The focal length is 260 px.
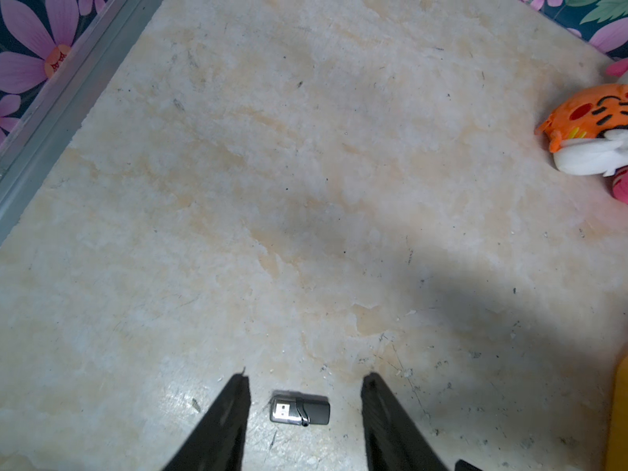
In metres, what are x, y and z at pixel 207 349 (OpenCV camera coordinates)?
(-0.095, 0.095, 0.235)

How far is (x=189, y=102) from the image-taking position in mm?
267

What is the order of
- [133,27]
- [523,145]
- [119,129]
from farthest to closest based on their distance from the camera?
1. [523,145]
2. [133,27]
3. [119,129]

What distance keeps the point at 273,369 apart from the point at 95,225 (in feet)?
0.66

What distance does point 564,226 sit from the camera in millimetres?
323

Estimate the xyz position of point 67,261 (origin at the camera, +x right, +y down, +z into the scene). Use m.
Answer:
(-0.213, 0.022, 0.226)

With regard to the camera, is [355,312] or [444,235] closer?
[355,312]

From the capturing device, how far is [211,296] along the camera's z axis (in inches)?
9.52

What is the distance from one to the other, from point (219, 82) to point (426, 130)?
0.774 feet

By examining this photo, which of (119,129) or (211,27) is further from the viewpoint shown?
(211,27)

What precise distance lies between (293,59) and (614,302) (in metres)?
0.46

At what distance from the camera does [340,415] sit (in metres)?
0.25

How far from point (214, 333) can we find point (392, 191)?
8.78 inches

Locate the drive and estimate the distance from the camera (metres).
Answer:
[299, 408], 0.235 metres

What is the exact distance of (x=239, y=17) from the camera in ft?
0.96

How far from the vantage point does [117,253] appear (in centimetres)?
23.4

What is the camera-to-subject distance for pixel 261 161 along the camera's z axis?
0.27 metres

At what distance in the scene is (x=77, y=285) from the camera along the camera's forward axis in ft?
0.74
